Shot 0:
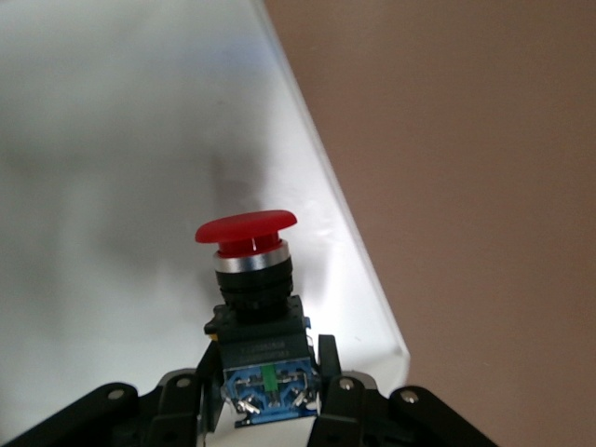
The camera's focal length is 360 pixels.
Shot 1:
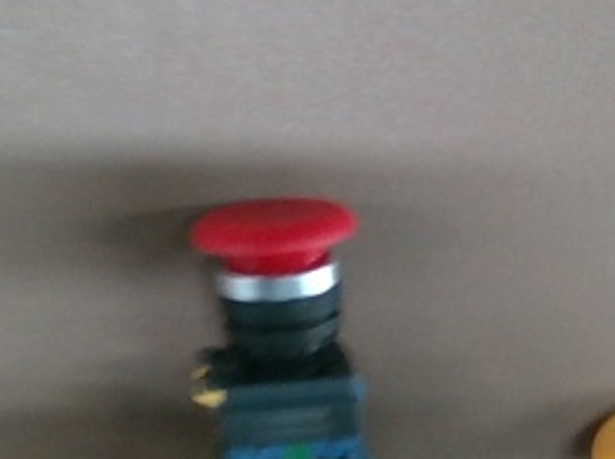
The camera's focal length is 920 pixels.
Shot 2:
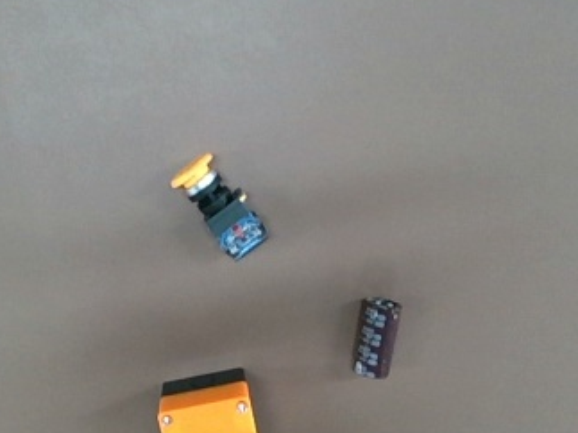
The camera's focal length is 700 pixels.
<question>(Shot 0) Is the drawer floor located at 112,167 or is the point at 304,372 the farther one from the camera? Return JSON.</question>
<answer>{"estimate": "drawer floor located at 112,167"}</answer>
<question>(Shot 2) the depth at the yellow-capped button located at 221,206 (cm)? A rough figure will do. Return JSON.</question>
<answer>{"estimate_cm": 53}</answer>
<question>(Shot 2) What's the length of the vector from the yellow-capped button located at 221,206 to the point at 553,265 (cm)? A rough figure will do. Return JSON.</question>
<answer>{"estimate_cm": 29}</answer>
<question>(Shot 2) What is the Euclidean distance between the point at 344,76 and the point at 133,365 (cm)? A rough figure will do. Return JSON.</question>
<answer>{"estimate_cm": 29}</answer>
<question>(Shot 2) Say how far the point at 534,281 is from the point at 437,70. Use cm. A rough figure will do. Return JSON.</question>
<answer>{"estimate_cm": 19}</answer>
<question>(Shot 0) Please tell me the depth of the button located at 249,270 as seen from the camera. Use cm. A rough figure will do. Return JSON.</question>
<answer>{"estimate_cm": 13}</answer>
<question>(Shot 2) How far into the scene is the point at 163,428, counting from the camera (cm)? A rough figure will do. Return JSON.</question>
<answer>{"estimate_cm": 52}</answer>
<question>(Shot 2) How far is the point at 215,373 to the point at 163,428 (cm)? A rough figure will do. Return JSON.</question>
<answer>{"estimate_cm": 8}</answer>
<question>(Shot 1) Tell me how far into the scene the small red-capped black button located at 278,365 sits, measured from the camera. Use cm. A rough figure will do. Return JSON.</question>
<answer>{"estimate_cm": 22}</answer>
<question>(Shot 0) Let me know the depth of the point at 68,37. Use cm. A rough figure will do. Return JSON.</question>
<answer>{"estimate_cm": 18}</answer>
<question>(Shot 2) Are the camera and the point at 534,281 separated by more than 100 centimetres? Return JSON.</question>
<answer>{"estimate": false}</answer>
